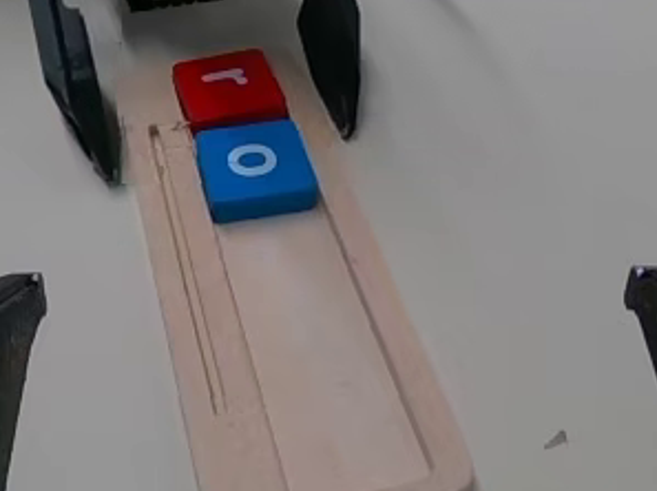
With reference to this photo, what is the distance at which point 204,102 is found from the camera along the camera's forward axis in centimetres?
26.5

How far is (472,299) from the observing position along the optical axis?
248 millimetres

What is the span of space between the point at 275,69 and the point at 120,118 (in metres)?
0.06

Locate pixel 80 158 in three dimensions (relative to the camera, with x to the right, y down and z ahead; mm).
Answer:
(-80, -28, 277)

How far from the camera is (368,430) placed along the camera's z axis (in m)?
0.22

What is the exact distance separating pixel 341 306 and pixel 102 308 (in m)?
0.07

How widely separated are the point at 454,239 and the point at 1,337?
0.19 meters

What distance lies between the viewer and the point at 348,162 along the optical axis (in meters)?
0.28

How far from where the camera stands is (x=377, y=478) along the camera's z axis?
209 millimetres

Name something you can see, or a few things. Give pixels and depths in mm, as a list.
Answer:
- wooden tray [299, 330]: 234 mm

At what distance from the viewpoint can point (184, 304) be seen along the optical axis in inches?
9.33

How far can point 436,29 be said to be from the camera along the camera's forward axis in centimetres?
32.8

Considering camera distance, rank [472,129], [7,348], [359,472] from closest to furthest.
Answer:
1. [7,348]
2. [359,472]
3. [472,129]

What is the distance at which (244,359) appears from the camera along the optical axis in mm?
227

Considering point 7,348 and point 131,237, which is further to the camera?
point 131,237

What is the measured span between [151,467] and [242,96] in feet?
0.38

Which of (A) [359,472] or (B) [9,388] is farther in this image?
(A) [359,472]

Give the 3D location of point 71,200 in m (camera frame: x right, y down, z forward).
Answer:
(-0.079, -0.014, 0.263)
